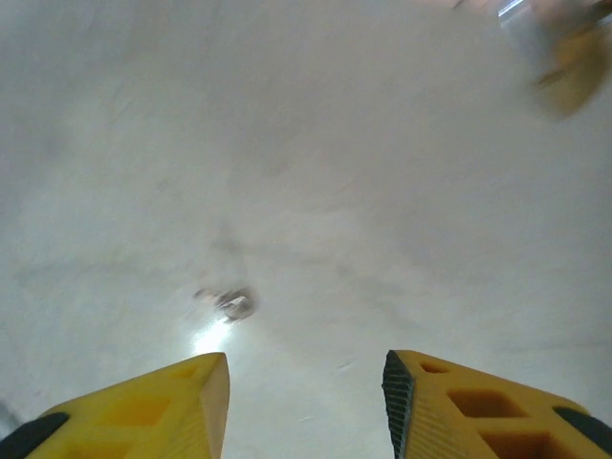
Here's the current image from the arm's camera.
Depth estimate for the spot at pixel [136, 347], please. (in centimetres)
21.4 cm
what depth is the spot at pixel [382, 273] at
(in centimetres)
18.5 cm
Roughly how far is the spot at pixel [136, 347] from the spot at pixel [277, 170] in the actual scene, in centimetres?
13.0 cm
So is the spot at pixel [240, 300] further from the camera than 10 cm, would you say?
yep
